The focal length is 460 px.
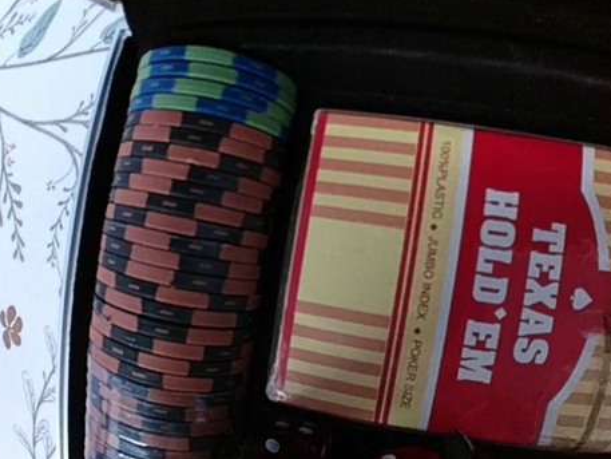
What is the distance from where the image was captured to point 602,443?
7.4cm

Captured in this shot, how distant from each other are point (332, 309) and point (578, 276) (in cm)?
5.1

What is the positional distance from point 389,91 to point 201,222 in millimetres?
48

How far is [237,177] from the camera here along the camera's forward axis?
90mm

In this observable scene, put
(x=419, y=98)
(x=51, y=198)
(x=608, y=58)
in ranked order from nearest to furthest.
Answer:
(x=608, y=58), (x=419, y=98), (x=51, y=198)

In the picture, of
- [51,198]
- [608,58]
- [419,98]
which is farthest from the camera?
[51,198]

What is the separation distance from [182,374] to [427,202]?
0.197 feet

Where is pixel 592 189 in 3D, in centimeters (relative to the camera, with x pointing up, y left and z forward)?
(0.8, -5.8, 8.0)

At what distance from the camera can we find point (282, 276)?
0.098 meters

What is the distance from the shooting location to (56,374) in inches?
5.71

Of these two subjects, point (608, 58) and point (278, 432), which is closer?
point (608, 58)

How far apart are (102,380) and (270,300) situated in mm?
42

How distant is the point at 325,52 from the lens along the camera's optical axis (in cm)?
8.5

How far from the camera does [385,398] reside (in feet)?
0.290

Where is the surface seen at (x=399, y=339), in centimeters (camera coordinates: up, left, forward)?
(-2.2, -1.9, 8.8)

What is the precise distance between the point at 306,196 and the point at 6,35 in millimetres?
184

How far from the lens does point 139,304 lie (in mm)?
85

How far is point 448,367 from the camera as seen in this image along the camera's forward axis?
0.085 meters

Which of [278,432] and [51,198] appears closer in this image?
[278,432]

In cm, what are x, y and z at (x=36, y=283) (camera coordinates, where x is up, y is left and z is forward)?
(-2.0, 10.1, 15.0)

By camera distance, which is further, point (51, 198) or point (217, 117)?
point (51, 198)

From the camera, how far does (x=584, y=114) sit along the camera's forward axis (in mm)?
78

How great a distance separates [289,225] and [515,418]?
6.3 centimetres
